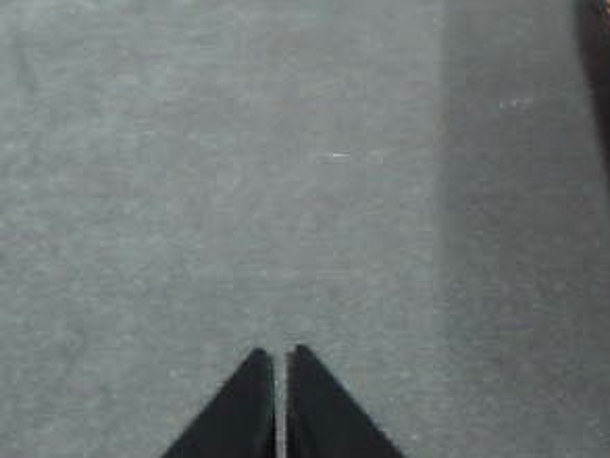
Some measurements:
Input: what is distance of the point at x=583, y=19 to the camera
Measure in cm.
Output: 44.6 cm.
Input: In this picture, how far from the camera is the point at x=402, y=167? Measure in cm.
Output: 36.3 cm.
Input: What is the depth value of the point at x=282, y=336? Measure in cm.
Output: 29.7 cm.
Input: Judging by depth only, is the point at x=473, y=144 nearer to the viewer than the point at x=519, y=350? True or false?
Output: False.
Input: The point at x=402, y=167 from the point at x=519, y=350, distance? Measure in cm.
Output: 10.3 cm.
